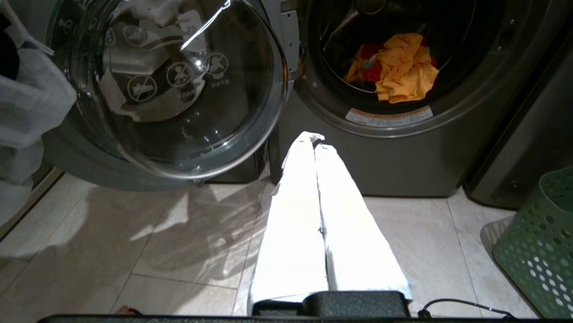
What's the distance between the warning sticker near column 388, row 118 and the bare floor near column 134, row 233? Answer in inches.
35.2 inches
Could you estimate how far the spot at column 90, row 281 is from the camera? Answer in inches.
34.0 inches
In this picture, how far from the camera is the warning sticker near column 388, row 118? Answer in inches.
33.7 inches
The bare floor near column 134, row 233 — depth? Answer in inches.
38.3 inches
